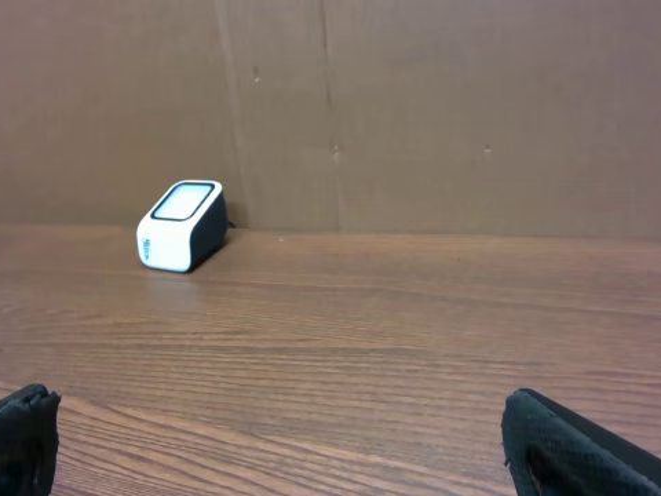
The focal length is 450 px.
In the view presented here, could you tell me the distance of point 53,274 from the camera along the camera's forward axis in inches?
23.46

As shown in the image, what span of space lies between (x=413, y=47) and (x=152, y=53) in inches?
14.55

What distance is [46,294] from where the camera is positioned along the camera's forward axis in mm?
545

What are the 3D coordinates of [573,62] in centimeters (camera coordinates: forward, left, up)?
(49.8, -25.9, 19.8)

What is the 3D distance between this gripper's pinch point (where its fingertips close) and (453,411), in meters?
0.275

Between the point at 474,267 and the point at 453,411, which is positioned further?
the point at 474,267

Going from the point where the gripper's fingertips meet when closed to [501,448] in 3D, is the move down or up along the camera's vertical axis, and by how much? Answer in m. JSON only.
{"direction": "down", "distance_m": 0.098}

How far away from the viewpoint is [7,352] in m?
0.437

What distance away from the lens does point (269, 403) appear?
13.90 inches

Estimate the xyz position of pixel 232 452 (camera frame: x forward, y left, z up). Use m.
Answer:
(0.312, 0.070, -0.145)

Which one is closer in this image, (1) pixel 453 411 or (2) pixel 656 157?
(1) pixel 453 411

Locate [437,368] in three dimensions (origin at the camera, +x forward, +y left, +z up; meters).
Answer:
(0.380, -0.087, -0.100)

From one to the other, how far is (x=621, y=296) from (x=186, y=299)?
0.452m

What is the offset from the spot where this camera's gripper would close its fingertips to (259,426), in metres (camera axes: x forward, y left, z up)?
(0.238, 0.045, -0.100)

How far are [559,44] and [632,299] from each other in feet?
0.894

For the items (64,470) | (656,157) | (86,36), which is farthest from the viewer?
(86,36)

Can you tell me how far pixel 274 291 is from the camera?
51.2 centimetres

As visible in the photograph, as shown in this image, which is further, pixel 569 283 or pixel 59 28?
pixel 59 28

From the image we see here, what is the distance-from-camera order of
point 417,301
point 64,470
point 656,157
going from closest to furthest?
1. point 64,470
2. point 417,301
3. point 656,157

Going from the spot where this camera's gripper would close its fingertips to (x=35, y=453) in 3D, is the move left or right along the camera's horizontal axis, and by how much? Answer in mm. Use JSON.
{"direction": "left", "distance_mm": 49}

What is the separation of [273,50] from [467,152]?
0.915ft

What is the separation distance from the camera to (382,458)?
11.89 inches

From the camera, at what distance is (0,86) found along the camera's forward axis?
73.9 centimetres

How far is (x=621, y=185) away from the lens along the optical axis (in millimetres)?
540

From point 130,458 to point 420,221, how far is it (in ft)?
1.478

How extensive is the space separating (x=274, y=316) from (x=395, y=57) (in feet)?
1.102

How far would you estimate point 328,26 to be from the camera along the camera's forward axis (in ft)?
1.781
